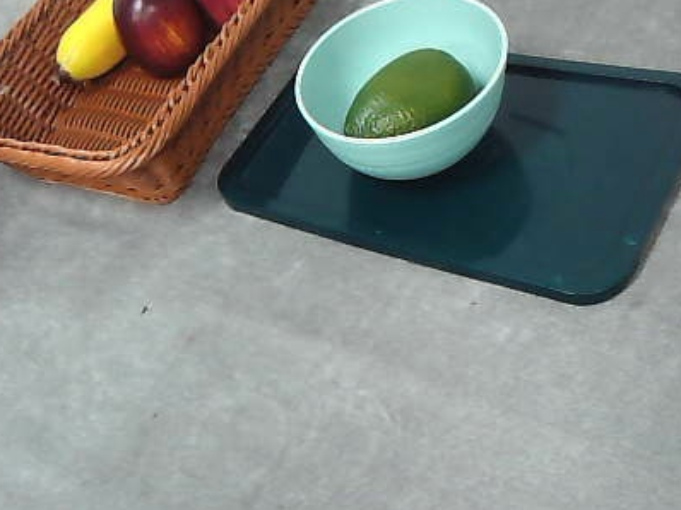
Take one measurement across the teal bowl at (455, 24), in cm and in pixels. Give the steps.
Real size ≈ 11.5 cm
Opposite edges: (296, 85), (502, 85)
Apparent size = 502 - 296 = 206 px
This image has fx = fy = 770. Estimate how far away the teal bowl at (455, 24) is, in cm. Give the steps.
Depth = focal length · real size / apparent size = 770 · 11.5 / 206 = 43.0 cm
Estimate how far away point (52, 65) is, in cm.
57.4
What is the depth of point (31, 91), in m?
0.564
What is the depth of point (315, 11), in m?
0.577
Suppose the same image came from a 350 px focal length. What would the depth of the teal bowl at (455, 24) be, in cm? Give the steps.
Depth = focal length · real size / apparent size = 350 · 11.5 / 206 = 19.5 cm
